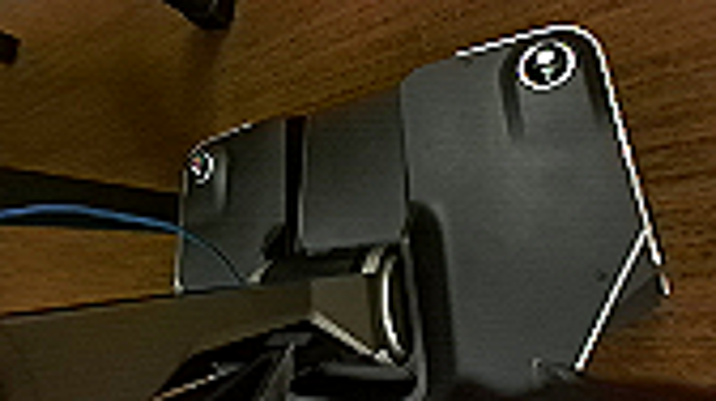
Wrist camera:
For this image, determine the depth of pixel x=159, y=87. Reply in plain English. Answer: 1.059 meters.
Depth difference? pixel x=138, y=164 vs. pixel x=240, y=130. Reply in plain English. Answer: It's 0.420 meters deeper.
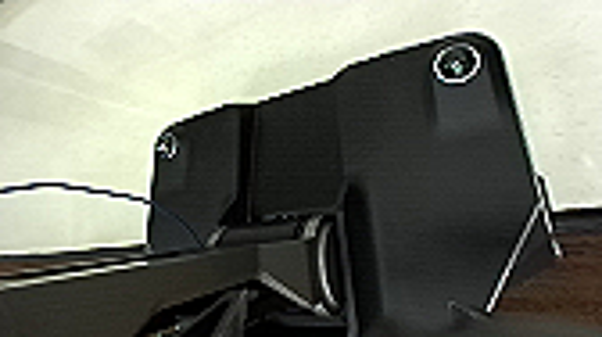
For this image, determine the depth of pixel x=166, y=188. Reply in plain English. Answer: 0.648 meters.
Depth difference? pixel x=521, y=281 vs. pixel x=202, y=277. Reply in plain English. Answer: It's 0.132 meters deeper.
